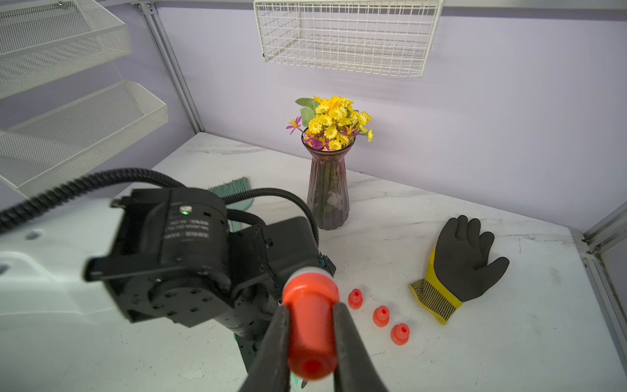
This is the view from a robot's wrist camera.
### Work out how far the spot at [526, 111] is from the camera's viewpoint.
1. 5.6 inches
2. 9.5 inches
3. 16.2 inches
3

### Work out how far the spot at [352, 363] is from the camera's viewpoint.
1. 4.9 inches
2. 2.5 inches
2

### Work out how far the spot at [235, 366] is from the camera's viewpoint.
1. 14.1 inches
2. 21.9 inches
1

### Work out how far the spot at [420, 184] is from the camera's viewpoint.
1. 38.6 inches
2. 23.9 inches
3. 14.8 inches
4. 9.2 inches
2

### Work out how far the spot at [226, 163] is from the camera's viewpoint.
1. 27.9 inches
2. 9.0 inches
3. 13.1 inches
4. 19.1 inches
1

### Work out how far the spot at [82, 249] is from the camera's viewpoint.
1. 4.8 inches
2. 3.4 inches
1

